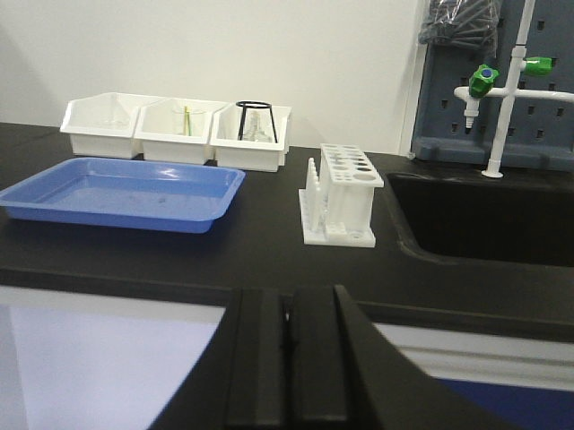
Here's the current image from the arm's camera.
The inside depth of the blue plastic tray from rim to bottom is 3.1 centimeters.
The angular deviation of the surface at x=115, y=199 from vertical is 89°.
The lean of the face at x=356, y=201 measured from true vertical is 8°.
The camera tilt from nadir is 68°.
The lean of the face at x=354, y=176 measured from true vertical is 86°.
